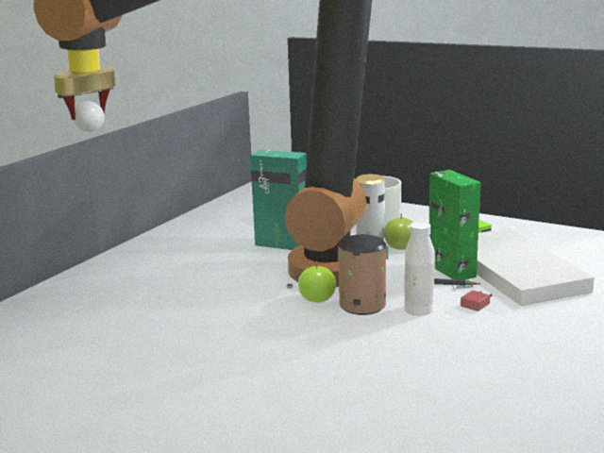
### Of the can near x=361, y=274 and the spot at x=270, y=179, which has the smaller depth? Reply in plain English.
The can near x=361, y=274, I think.

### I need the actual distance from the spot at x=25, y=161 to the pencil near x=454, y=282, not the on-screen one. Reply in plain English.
About 0.75 m.

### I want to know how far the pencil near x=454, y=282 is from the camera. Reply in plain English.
Approximately 1.39 m.

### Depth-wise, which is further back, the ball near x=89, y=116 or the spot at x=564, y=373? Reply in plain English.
It's the ball near x=89, y=116.

